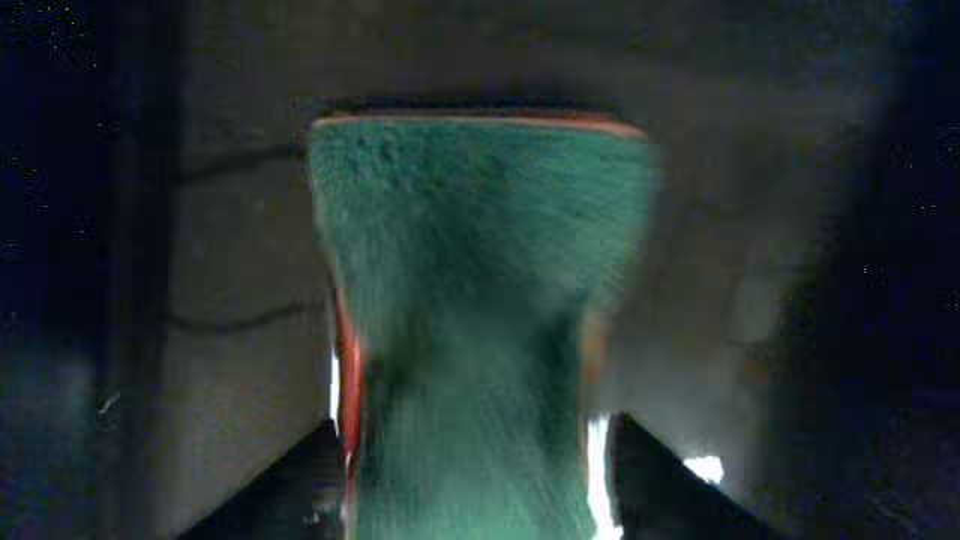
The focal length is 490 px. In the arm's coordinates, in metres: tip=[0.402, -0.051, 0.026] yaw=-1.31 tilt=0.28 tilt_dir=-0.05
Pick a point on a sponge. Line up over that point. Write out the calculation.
Sponge: at (480, 300)
Where the gripper would land: (474, 423)
Gap right in the picture ~ 0.002 m
Gap up in the picture ~ 0.025 m
Picture right, in the arm's axes = (cos(yaw), sin(yaw)) = (cos(-1.31), sin(-1.31)) = (0.258, -0.966)
Picture up, in the arm's axes = (-sin(yaw), cos(yaw)) = (0.966, 0.258)
Move = gap right * picture right + gap up * picture up = 0.002 * (0.258, -0.966) + 0.025 * (0.966, 0.258) = (0.025, 0.005) m
New position = tip + move = (0.402, -0.051) + (0.025, 0.005) = (0.427, -0.046) m
Length of the move = sqrt(0.025**2 + 0.005**2) = 0.025 m
Lined up already (within 0.02 m)? 0.025 >= 0.02, so no
